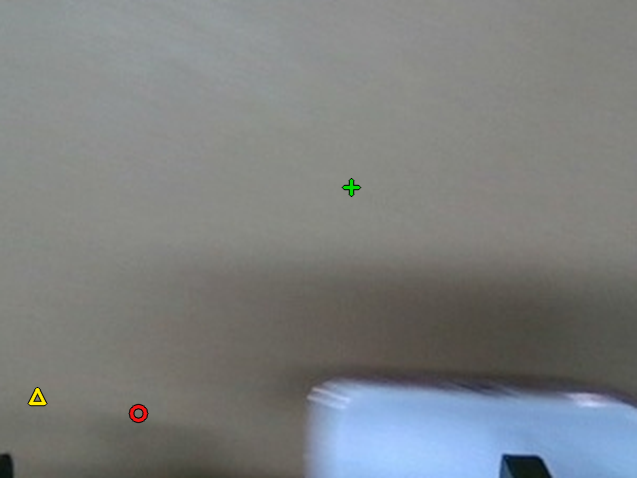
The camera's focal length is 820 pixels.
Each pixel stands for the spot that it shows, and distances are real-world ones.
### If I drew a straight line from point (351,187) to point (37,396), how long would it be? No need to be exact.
9 cm

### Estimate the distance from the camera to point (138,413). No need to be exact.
20 cm

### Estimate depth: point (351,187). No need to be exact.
20 cm

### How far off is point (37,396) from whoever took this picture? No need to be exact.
21 cm

